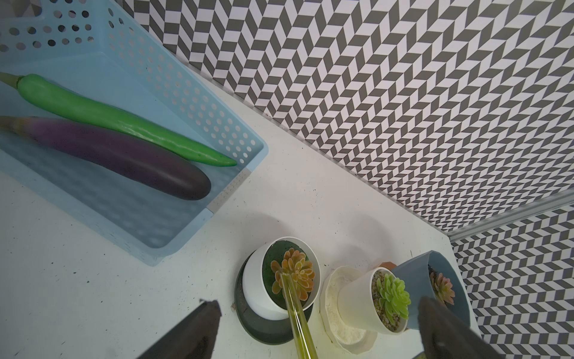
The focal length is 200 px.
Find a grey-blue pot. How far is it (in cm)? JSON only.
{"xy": [411, 271], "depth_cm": 40.0}
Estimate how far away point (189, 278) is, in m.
0.262
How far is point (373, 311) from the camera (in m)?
0.301
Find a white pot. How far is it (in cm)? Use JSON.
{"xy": [357, 310], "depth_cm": 32.7}
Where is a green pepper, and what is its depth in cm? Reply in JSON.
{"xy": [78, 114], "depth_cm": 24.8}
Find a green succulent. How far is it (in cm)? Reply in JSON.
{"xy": [393, 301], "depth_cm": 31.7}
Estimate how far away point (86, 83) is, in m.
0.298
